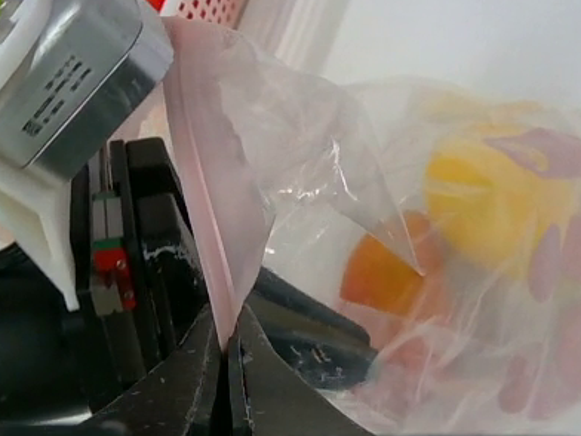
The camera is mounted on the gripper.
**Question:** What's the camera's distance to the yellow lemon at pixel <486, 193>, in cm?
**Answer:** It's 35 cm away.

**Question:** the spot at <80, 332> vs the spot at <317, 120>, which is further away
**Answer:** The spot at <317, 120>, by depth.

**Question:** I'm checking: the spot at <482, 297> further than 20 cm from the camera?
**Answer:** yes

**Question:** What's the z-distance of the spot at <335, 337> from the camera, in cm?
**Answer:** About 21 cm from the camera.

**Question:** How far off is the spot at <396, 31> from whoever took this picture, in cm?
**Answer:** Its depth is about 41 cm.

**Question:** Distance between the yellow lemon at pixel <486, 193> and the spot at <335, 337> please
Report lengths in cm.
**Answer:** It's about 18 cm.

